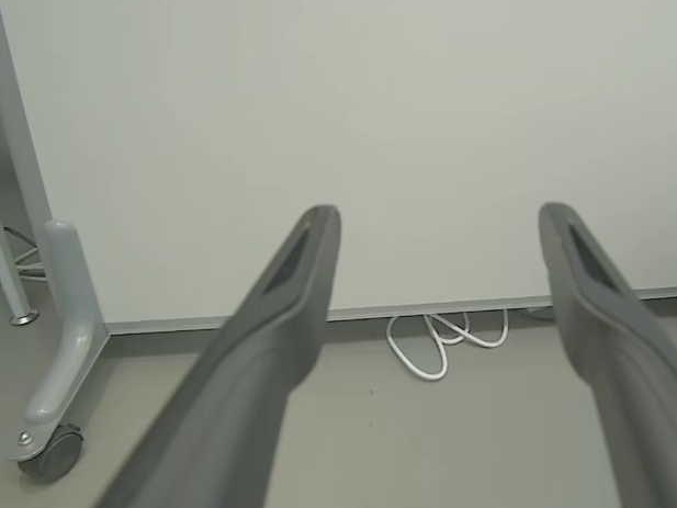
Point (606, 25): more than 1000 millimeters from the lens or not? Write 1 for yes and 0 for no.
0
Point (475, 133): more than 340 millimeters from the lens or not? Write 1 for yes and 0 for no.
1
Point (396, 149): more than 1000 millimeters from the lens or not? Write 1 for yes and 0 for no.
0
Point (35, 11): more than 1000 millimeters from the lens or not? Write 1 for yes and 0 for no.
0
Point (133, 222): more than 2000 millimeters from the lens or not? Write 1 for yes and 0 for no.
0
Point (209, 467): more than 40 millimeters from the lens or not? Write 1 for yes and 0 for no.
1
